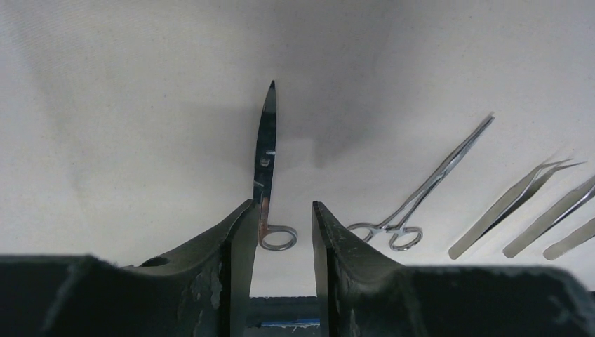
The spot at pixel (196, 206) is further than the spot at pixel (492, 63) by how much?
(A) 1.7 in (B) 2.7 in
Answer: A
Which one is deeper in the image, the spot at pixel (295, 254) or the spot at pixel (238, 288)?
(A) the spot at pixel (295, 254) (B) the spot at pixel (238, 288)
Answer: A
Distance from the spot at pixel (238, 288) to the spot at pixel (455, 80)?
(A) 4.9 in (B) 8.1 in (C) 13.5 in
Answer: A
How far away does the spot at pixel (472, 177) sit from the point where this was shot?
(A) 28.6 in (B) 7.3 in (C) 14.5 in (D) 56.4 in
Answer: B
